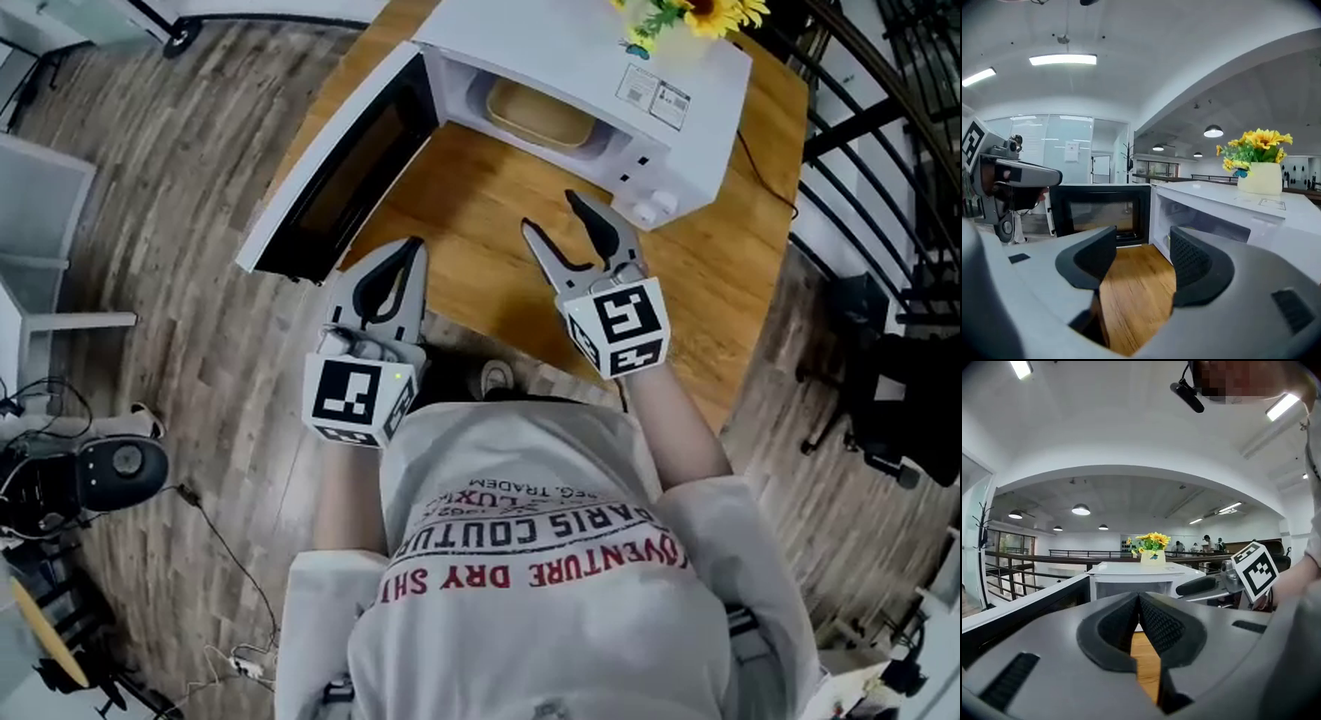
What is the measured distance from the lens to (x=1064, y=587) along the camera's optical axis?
0.190m

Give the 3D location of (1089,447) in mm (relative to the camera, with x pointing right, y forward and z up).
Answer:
(-706, 1094, 1293)

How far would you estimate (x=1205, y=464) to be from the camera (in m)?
1.356

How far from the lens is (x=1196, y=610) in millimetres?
64

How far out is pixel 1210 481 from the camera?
52.86 inches

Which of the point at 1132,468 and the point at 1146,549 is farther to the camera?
the point at 1132,468

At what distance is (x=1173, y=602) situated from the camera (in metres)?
0.082

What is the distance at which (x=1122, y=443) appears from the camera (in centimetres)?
116.5

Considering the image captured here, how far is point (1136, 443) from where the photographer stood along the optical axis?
1195 millimetres

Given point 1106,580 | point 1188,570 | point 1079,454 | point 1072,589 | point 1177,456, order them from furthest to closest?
1. point 1177,456
2. point 1079,454
3. point 1188,570
4. point 1106,580
5. point 1072,589

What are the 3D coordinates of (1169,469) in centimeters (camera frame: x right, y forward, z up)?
(36.7, 122.2, 93.9)

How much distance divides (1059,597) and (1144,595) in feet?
0.667

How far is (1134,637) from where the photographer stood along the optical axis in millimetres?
309

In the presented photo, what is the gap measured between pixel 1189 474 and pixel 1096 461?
4.092ft

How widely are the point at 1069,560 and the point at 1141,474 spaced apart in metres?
1.385

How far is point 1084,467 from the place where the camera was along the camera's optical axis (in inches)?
42.73

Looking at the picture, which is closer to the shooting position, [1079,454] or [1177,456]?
[1079,454]

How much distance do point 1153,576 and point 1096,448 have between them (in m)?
1.708

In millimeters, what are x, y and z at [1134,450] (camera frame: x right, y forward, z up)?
(-94, 1178, 1223)

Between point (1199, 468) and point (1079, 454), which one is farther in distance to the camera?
point (1199, 468)

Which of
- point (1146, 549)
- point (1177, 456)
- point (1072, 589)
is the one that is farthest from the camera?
point (1177, 456)

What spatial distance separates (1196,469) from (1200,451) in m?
0.556

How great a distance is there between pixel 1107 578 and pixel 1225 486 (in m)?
2.130
